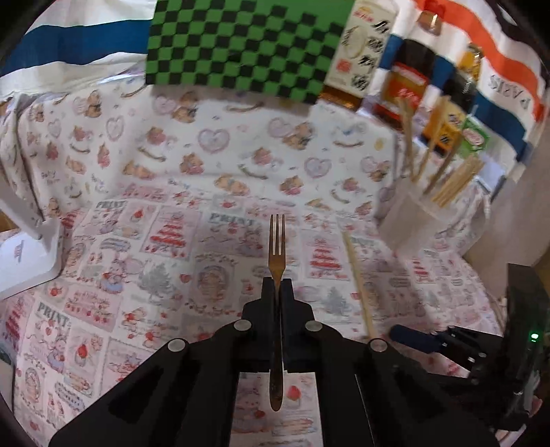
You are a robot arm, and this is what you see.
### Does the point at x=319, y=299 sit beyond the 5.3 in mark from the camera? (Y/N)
Y.

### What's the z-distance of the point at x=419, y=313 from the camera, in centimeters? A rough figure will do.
21 cm.

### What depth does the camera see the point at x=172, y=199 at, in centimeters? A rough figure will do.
24 cm.

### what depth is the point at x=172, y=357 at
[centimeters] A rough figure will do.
6 cm.

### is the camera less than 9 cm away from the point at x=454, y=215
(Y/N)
N.

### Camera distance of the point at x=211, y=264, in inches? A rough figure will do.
8 in.

